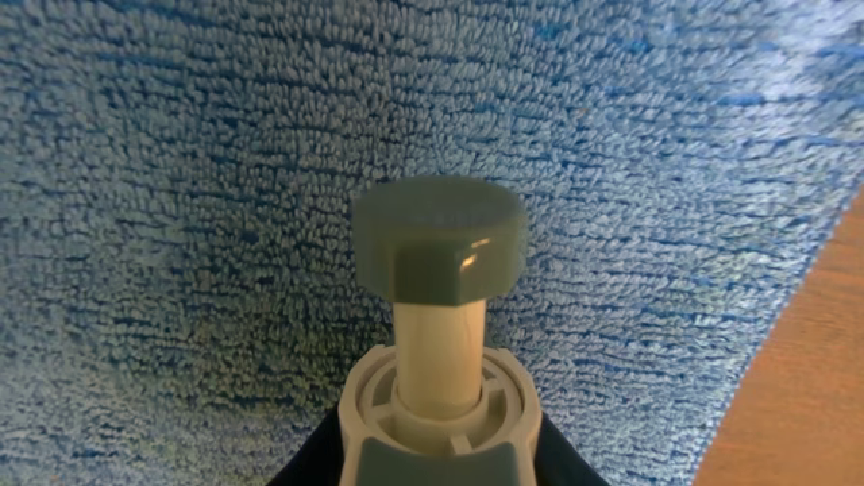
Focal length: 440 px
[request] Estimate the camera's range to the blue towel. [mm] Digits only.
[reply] 86
